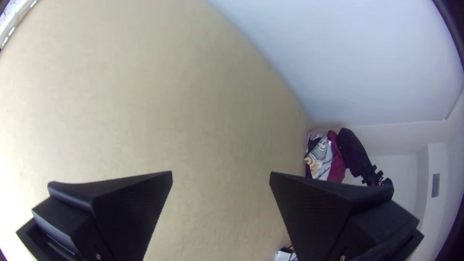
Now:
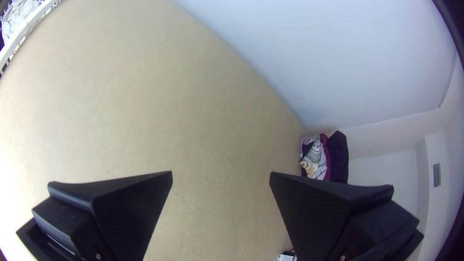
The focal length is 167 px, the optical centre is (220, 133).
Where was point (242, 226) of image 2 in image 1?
[244, 226]
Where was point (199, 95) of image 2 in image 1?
[207, 88]
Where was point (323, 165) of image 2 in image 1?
[328, 162]
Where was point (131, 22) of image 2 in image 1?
[132, 4]
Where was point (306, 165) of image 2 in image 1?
[310, 162]
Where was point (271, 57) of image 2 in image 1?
[284, 47]
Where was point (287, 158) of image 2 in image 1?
[293, 154]
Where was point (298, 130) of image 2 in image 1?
[305, 125]
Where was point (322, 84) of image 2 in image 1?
[334, 80]
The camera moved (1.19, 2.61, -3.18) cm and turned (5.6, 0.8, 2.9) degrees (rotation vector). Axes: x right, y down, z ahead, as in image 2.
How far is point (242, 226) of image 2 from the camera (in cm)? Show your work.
In image 1: (244, 226)
Lens distortion: too large to triangulate
Depth by eye: about 38.8 cm
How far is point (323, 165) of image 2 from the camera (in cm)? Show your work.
In image 1: (328, 162)
Lens distortion: too large to triangulate
Depth by eye: about 68.2 cm
